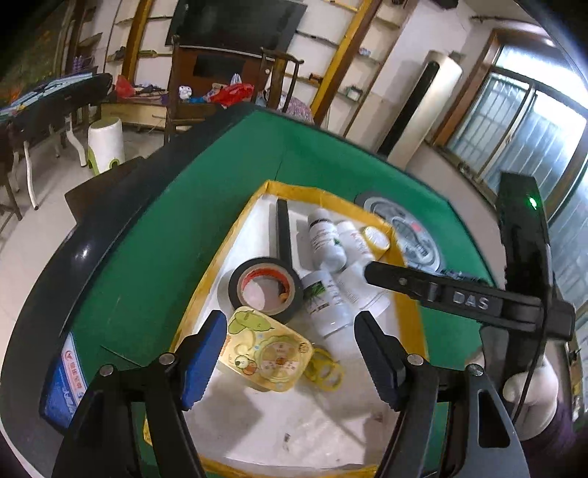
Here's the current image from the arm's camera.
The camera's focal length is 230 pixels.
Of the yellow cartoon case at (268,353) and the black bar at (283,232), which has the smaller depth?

The yellow cartoon case, it seems.

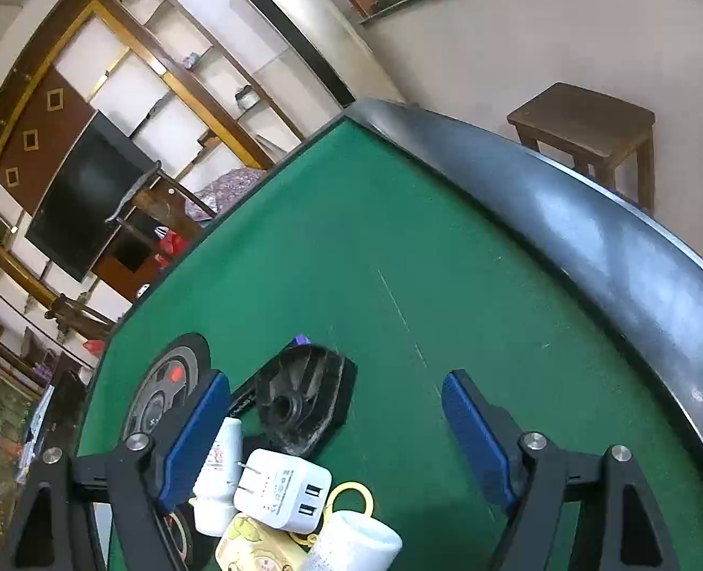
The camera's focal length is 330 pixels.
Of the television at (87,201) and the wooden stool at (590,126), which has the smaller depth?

The wooden stool, it seems.

